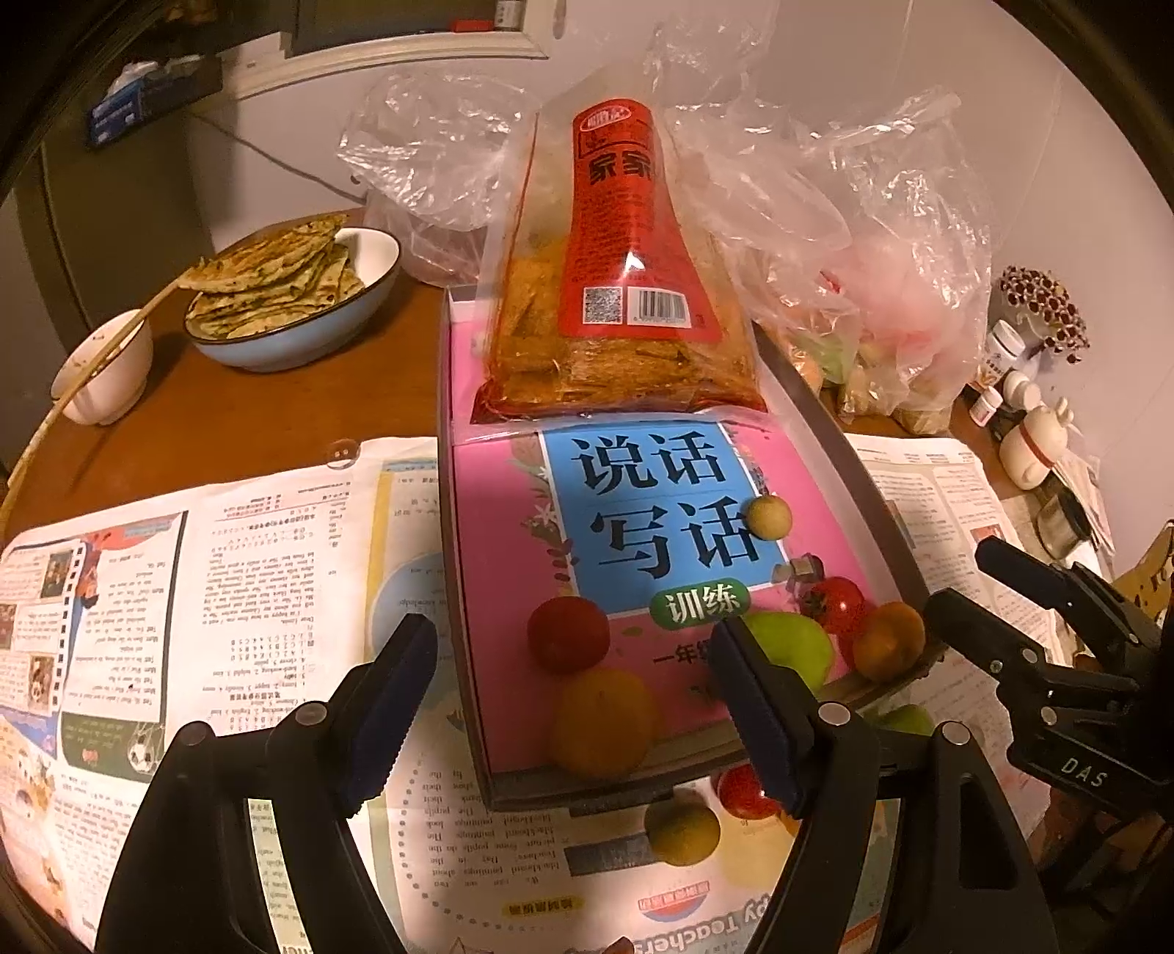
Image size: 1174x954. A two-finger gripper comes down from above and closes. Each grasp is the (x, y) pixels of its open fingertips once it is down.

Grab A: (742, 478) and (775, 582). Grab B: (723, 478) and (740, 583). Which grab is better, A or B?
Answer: A

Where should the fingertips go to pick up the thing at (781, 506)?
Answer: [[729, 498], [795, 555]]

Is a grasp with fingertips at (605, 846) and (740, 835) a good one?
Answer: Yes

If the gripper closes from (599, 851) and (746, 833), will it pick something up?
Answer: Yes

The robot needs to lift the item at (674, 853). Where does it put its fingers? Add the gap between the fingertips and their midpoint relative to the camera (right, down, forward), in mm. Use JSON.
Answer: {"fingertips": [[617, 859], [734, 818]], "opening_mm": 51, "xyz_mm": [40, 133, 139]}

